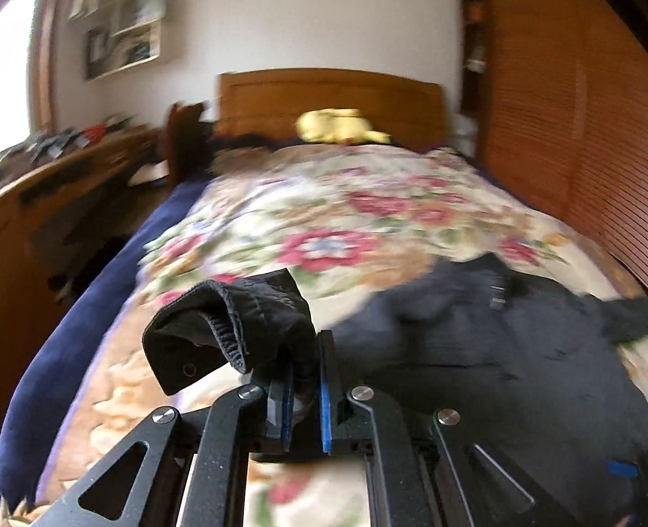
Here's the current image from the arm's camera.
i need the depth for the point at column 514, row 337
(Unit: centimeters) I'd say 36.0 cm.
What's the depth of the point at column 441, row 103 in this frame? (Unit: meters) Estimated at 1.475 m.
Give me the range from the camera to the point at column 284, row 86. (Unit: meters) That's 1.341 m.
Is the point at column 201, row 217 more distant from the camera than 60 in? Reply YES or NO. NO
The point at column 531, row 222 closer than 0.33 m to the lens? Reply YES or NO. NO
